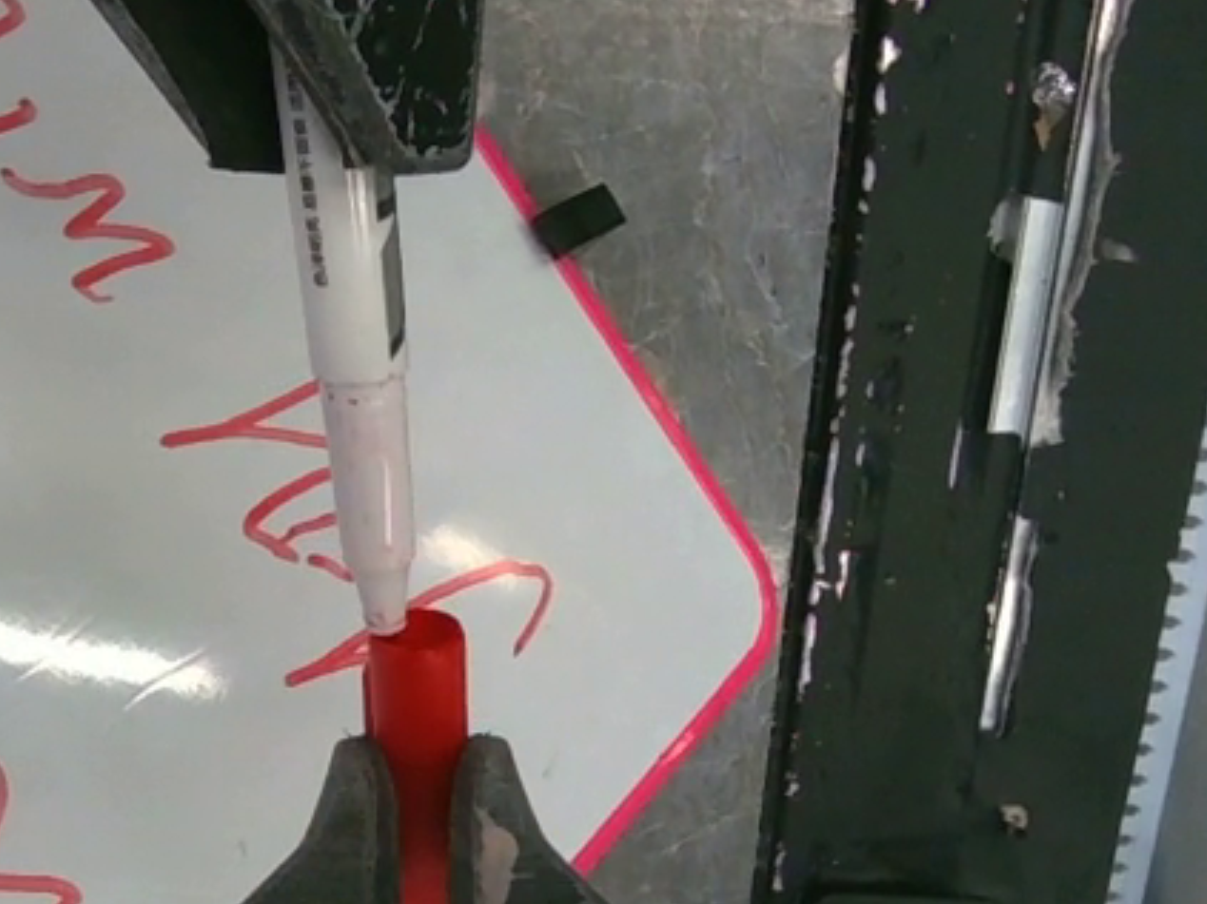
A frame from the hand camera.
With pixel x increasing to the right, is the image centre's x minus the white marker located at (340, 195)'s x-coordinate positive or negative? -> positive
Should the operator aim the camera further right or left to frame the red marker located at (415, 674) in the middle? -> left
